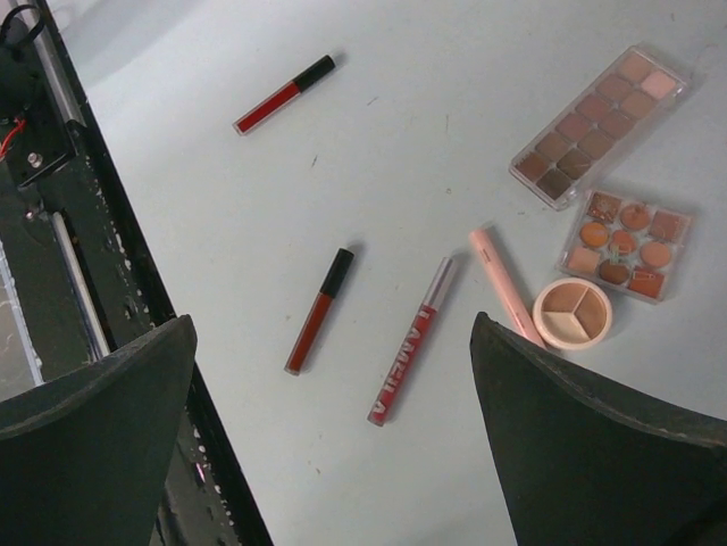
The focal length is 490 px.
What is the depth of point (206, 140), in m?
0.449
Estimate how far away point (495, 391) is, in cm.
12.5
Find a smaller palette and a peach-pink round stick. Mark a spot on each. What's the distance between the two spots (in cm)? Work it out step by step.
Smaller palette: at (627, 238), depth ~ 34.0 cm
Peach-pink round stick: at (493, 266), depth ~ 35.3 cm
Difference across the image ~ 9.3 cm
Depth difference = 35.3 - 34.0 = 1.3 cm
Total distance = sqrt(difference across the image**2 + depth difference**2) = sqrt(9.3**2 + 1.3**2) = 9.4 cm
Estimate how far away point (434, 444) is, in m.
0.349
